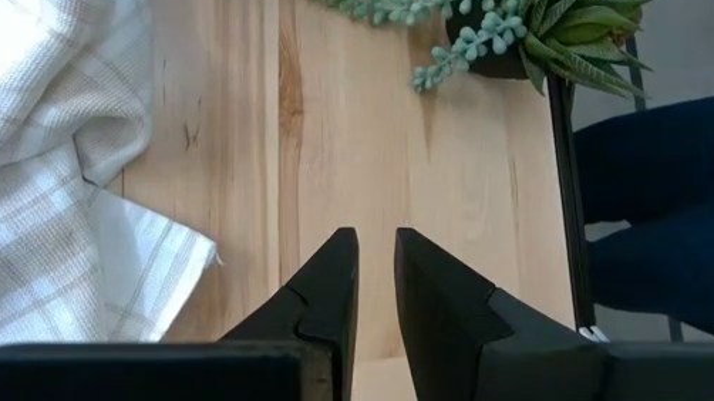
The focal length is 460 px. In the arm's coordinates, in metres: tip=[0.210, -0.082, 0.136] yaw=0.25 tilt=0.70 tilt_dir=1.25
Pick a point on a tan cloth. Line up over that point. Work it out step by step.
Tan cloth: at (27, 259)
Spot straight below the gripper: (241, 267)
Offset right in the picture ≈ -0.097 m
Offset up in the picture ≈ 0.002 m
Picture right, in the arm's axes = (cos(yaw), sin(yaw)) = (cos(0.25), sin(0.25)) = (0.969, 0.247)
Picture up, in the arm's axes = (-sin(yaw), cos(yaw)) = (-0.247, 0.969)
Move = offset right × picture right + offset up × picture up = -0.097 × (0.969, 0.247) + 0.002 × (-0.247, 0.969) = (-0.094, -0.022) m
Goal = tip + move = (0.210, -0.082) + (-0.094, -0.022) = (0.116, -0.104) m
Distance to move = √((-0.094)² + (-0.022)²) = 0.097 m
Lined up before moving (within 0.02 m)? 0.097 ≥ 0.02, so no
